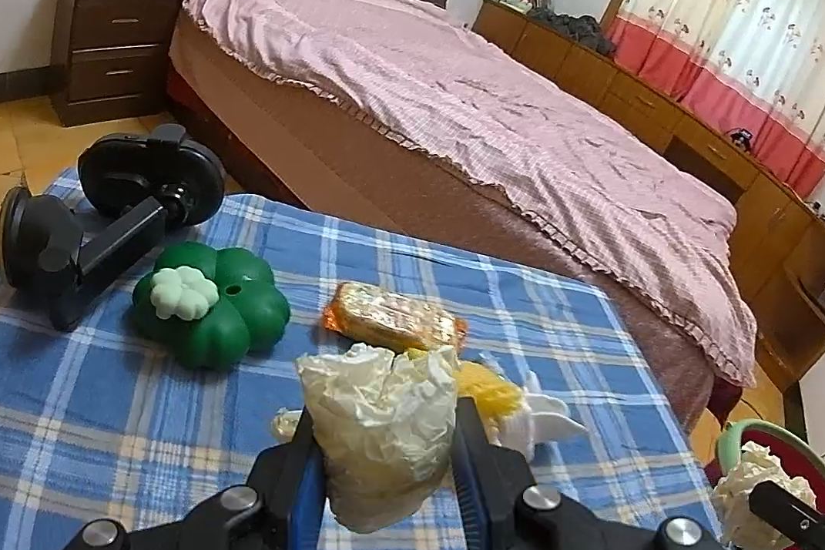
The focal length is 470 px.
Question: Which is at less depth: the cloth at pixel column 657, row 228 or the white tissue at pixel column 383, row 409?
Answer: white tissue

Question: Hey, how wide's the white tissue at pixel column 383, row 409? Give it in metres. Just the number.
Answer: 0.031

Question: the depth at the black suction-cup mount at pixel column 161, row 182? Give it in metres. Just the number.
Answer: 0.289

